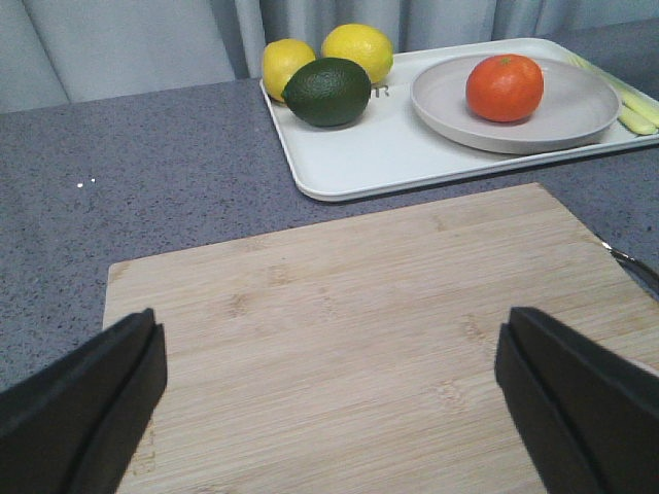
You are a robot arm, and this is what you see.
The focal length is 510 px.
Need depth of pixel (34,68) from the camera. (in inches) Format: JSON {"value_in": 20.5}
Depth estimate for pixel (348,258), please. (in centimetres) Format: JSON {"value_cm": 33.7}
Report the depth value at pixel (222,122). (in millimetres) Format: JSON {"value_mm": 514}
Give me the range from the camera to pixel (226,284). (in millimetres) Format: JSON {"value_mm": 321}
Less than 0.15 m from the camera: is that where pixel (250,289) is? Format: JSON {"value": false}
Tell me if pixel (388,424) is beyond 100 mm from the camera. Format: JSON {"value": true}
